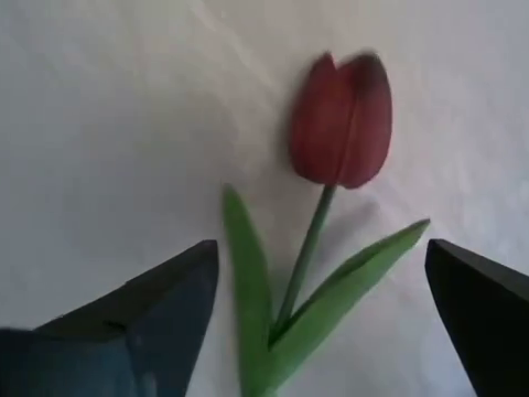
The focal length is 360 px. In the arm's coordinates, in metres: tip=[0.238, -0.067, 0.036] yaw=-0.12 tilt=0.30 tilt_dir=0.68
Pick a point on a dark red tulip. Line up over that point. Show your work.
Dark red tulip: at (341, 107)
Spot straight below the gripper: (292, 223)
Offset right in the image ≈ 0.016 m
Offset up in the image ≈ 0.048 m
Image right, in the arm's axes = (cos(yaw), sin(yaw)) = (cos(-0.12), sin(-0.12)) = (0.993, -0.120)
Image up, in the arm's axes = (-sin(yaw), cos(yaw)) = (0.120, 0.993)
Move = offset right · image right + offset up · image up = 0.016 · (0.993, -0.120) + 0.048 · (0.120, 0.993) = (0.022, 0.046) m
Target = tip + move = (0.238, -0.067) + (0.022, 0.046) = (0.260, -0.021) m
Length of the move = √(0.022² + 0.046²) = 0.051 m
Lined up before moving (within 0.02 m)? 0.051 ≥ 0.02, so no
